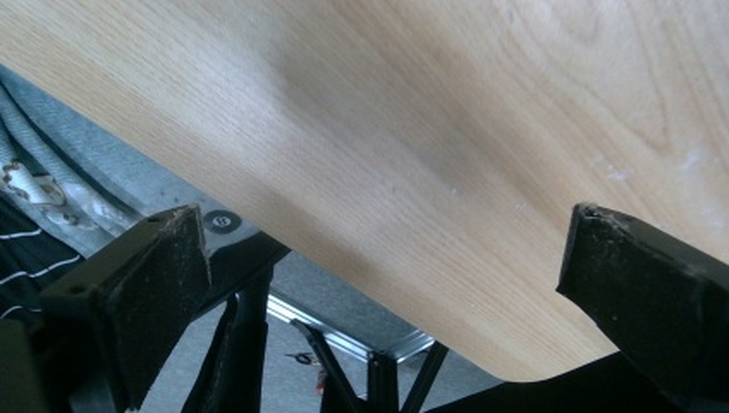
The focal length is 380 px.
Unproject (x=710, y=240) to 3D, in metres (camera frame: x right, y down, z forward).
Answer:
(0.134, 0.013, 0.143)

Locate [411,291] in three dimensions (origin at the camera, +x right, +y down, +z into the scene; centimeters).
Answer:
(2.1, 3.8, 16.6)

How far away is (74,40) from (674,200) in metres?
0.204

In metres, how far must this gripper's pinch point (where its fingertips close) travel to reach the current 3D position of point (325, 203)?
0.037

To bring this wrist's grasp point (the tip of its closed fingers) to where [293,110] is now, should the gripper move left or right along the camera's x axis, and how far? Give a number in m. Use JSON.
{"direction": "left", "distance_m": 0.031}

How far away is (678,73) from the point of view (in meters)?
0.107

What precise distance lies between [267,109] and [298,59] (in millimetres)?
19

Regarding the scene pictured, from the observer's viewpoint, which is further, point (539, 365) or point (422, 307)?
point (539, 365)

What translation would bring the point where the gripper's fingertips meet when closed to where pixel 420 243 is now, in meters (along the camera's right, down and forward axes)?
(0.014, 0.008, 0.037)

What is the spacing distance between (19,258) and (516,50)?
25.3 cm

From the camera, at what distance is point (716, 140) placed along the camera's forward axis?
0.388 feet

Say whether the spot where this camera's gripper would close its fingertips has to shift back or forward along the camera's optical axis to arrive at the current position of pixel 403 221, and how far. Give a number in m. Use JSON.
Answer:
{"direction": "forward", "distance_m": 0.031}

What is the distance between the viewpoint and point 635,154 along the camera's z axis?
122 millimetres

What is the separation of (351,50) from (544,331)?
155mm

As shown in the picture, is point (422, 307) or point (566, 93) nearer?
point (566, 93)

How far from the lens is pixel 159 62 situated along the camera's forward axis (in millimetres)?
113

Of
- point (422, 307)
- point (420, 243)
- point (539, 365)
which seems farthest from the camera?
point (539, 365)

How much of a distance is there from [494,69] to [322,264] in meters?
0.099

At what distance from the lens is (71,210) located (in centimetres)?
17.9

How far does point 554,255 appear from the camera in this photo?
0.491 ft

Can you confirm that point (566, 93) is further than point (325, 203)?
No

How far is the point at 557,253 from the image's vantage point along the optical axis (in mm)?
149

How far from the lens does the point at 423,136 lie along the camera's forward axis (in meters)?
0.122

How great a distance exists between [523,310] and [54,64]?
7.86 inches

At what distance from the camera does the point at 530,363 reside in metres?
0.194

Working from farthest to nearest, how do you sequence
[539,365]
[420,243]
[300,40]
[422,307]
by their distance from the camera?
[539,365], [422,307], [420,243], [300,40]

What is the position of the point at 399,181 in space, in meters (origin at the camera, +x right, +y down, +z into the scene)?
(0.013, -0.009, 0.133)
